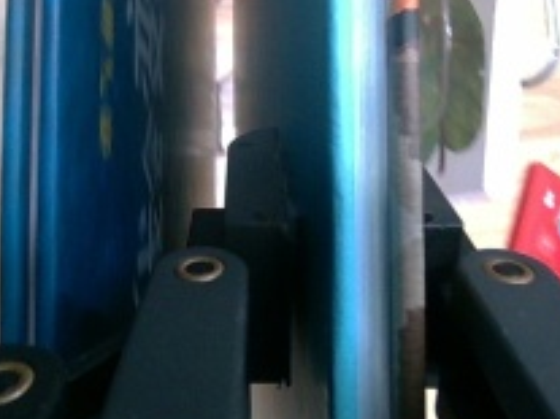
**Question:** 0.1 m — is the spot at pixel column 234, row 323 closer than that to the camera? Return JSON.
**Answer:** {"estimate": true}

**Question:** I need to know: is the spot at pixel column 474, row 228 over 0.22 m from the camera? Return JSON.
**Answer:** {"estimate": true}

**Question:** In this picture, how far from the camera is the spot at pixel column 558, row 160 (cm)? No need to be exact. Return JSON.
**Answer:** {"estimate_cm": 52}

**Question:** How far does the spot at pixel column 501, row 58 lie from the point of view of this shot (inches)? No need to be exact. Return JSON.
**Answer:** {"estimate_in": 12}

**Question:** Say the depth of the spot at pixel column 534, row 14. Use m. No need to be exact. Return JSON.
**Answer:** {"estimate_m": 0.33}

